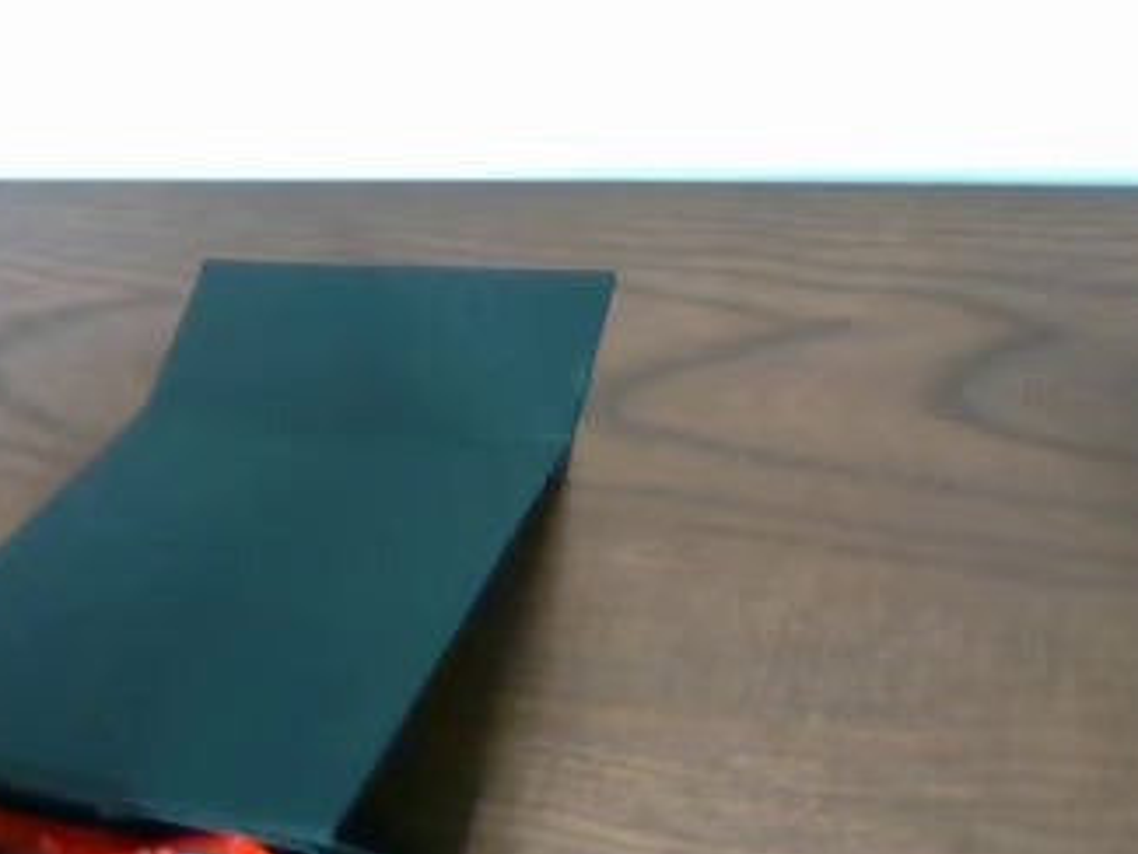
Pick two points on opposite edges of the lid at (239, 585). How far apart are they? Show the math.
Physical size ≈ 26.0 cm
Edge pixels: (56, 796), (513, 270)
Apparent size = √((513 − 56)² + (796 − 270)²) = 697 px
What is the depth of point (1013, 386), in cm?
40.4
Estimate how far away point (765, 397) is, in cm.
42.5
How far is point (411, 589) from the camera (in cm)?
38.2
